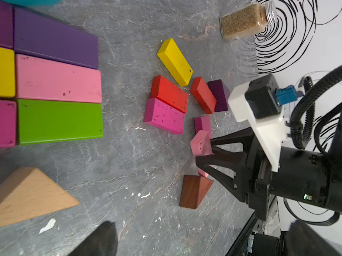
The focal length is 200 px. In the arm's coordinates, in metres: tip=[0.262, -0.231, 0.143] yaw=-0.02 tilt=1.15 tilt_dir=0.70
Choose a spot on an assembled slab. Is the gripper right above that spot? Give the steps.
Assembled slab: at (6, 72)
Spot straight below the gripper: (77, 201)
Error right in the image ~ -0.046 m
Error up in the image ~ 0.082 m
Image right, in the arm's axes = (cos(yaw), sin(yaw)) = (cos(-0.02), sin(-0.02)) = (1.000, -0.020)
Image up, in the arm's axes = (-sin(yaw), cos(yaw)) = (0.020, 1.000)
Move = error right * image right + error up * image up = -0.046 * (1.000, -0.020) + 0.082 * (0.020, 1.000) = (-0.044, 0.083) m
Goal = tip + move = (0.262, -0.231) + (-0.044, 0.083) = (0.218, -0.148) m
Length of the move = sqrt((-0.044)**2 + 0.083**2) = 0.094 m
Lined up (within 0.02 m)? 0.094 >= 0.02, so no
